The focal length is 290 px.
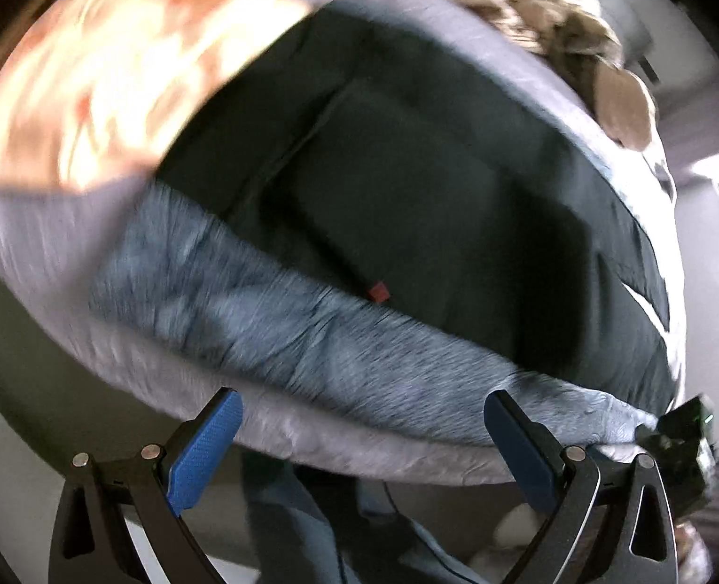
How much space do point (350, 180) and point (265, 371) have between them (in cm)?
10.7

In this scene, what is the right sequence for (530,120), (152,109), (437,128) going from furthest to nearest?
1. (530,120)
2. (437,128)
3. (152,109)

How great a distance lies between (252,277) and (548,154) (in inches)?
11.11

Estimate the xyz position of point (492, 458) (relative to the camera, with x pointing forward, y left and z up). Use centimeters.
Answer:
(17.2, -9.8, -12.2)

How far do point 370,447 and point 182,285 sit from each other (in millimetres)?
136

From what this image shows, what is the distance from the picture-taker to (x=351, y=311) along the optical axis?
14.7 cm

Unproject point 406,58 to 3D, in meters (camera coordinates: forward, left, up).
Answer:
(0.175, -0.037, 0.188)

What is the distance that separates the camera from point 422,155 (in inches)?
6.24

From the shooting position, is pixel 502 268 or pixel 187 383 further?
pixel 502 268

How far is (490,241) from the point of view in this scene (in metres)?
0.17

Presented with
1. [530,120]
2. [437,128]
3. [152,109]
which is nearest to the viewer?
[152,109]

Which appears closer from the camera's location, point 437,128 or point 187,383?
point 187,383

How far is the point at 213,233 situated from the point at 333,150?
0.08m

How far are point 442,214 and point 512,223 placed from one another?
58mm

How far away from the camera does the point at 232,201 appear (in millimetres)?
134

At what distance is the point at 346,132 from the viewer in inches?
5.80

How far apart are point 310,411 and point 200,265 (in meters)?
0.09

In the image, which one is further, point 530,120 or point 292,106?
point 530,120

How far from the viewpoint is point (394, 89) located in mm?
167

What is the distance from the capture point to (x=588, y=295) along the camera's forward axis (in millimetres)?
147

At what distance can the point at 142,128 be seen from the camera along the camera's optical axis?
0.374ft

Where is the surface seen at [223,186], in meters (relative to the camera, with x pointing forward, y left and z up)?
(0.132, 0.070, 0.055)

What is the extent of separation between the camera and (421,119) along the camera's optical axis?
0.17 meters
